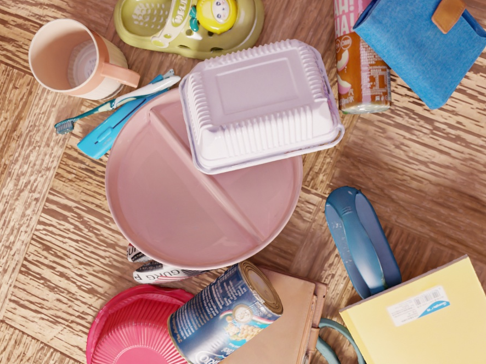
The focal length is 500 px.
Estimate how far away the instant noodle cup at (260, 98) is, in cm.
56.2
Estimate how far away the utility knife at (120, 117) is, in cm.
64.5
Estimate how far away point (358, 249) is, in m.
0.537
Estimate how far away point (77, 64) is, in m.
0.564
